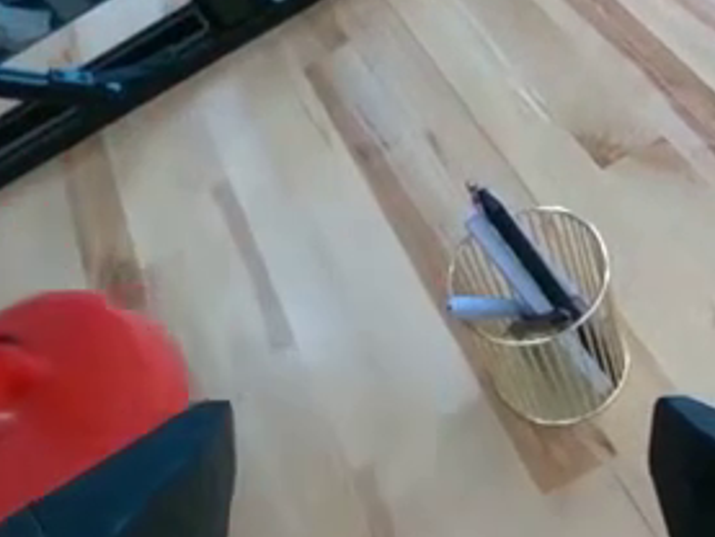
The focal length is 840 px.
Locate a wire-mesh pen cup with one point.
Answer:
[545, 321]

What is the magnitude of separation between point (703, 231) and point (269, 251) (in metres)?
0.302

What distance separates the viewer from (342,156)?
0.654 m

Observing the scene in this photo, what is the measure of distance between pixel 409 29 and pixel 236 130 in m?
0.168

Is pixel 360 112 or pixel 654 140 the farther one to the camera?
pixel 360 112

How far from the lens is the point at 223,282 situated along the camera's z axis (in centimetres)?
62.7

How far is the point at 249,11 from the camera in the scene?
0.770 metres

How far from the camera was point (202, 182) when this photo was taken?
69.9cm

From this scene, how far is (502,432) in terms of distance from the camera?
480 mm

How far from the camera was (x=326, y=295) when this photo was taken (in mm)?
584

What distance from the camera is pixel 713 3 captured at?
0.602 metres

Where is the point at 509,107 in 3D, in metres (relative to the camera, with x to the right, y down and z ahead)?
(0.113, -0.119, 0.619)

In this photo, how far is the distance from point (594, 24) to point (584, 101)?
0.261 feet

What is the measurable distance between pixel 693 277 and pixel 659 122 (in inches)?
4.97

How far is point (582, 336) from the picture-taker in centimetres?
40.3

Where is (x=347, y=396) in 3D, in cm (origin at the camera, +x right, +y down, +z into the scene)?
(-0.6, 8.1, 53.2)

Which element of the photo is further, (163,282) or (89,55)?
(89,55)

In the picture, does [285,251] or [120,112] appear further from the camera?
[120,112]
